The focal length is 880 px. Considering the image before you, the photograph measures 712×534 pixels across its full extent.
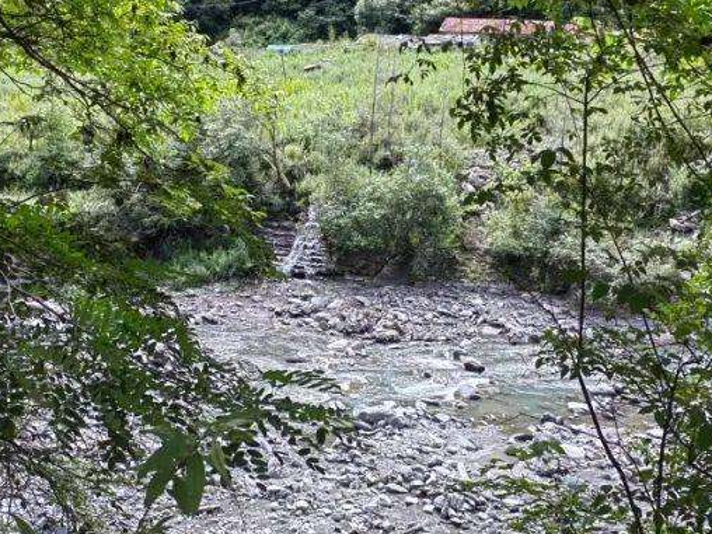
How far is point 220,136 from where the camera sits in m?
14.2

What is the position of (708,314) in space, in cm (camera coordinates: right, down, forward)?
(81, 11, 200)

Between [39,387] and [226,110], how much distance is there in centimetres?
1305

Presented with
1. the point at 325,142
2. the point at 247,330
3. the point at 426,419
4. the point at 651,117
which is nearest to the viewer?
the point at 651,117

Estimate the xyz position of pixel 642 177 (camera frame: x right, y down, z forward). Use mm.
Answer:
(854, -263, 2616)

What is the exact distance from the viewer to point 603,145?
8.44 ft

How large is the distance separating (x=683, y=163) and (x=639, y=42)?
14.1 inches

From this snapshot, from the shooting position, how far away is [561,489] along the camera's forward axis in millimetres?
2608

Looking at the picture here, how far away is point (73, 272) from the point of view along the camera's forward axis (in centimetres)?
191

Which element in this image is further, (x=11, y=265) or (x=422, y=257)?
(x=422, y=257)

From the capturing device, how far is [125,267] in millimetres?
1986

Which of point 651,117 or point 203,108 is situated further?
point 203,108

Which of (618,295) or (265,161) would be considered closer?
(618,295)

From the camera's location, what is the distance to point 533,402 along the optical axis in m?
8.81

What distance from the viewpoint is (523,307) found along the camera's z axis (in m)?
11.6

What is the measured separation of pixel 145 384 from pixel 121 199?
1.63 meters

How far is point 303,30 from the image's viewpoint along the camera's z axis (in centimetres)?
2394

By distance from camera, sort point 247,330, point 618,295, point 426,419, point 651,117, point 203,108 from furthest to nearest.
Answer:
point 247,330 → point 426,419 → point 203,108 → point 651,117 → point 618,295

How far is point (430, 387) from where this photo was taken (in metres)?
9.21

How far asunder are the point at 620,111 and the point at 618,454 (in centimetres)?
1030

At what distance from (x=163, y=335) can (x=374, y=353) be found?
8.47 metres

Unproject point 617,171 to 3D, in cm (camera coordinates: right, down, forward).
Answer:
(70, -25, 237)

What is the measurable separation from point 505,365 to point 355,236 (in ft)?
12.4
